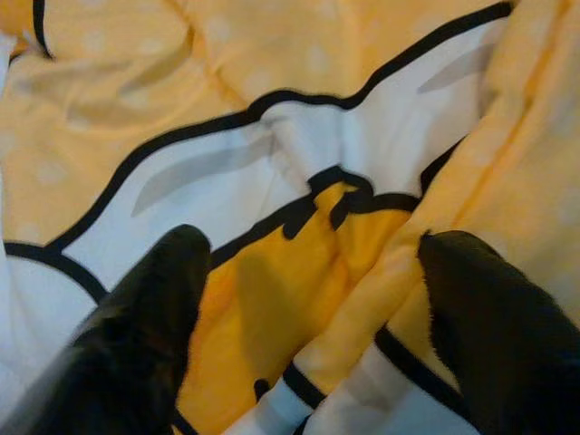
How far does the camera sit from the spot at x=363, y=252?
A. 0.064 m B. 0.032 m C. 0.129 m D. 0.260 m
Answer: C
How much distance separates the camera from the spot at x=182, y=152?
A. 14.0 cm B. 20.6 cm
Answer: A
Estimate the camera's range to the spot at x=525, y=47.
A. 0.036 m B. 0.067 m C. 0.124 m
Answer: C
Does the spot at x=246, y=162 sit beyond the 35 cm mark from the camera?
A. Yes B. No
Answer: B
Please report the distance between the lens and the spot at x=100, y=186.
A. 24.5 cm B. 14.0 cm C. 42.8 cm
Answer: B
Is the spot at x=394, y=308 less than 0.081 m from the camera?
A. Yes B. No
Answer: B
